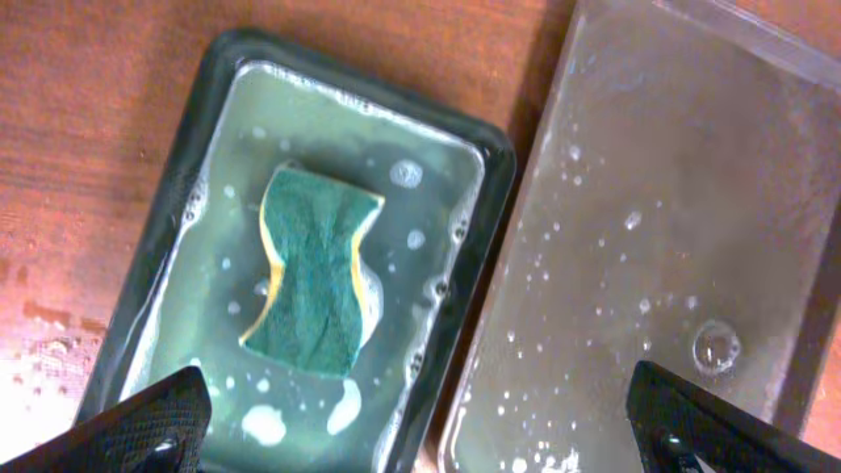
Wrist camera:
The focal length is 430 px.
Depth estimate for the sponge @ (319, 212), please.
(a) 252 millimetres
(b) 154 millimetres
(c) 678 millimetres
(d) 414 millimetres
a
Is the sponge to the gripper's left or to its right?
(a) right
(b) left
b
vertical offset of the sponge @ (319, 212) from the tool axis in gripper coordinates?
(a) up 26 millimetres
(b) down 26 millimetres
b
